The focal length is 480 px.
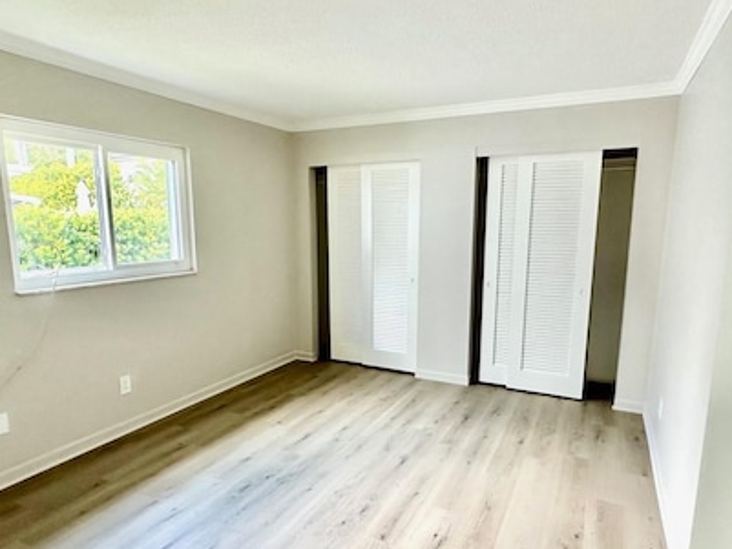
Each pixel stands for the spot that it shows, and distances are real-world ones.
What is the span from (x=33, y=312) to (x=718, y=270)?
329 cm

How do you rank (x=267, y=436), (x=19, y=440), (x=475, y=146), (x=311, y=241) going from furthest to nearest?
(x=311, y=241) > (x=475, y=146) > (x=267, y=436) > (x=19, y=440)

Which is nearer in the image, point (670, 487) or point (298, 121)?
point (670, 487)

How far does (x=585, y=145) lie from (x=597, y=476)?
2.33 meters

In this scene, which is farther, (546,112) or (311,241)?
(311,241)

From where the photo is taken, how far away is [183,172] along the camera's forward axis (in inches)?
143

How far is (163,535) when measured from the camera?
219cm

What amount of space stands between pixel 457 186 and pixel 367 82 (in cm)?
122

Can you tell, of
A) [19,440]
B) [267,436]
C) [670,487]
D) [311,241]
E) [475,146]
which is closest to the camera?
[670,487]

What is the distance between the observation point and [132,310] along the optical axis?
3.26 metres

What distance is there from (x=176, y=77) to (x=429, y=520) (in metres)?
3.07

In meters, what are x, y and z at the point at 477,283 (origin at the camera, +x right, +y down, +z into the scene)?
(0.97, 0.10, 4.21)

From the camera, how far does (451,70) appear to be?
9.90 ft

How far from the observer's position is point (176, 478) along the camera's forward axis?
8.80ft

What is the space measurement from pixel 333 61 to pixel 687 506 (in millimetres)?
2772

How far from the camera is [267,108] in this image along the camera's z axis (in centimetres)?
411

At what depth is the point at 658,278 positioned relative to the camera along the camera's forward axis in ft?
11.3

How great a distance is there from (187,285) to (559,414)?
3.00 metres

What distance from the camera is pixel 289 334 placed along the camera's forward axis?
493 centimetres

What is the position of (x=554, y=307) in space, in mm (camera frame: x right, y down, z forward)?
(1506, 278, 3850)

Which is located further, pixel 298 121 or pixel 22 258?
pixel 298 121

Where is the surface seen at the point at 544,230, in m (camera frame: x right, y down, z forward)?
(1.41, -0.33, 3.83)

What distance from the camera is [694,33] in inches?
96.6
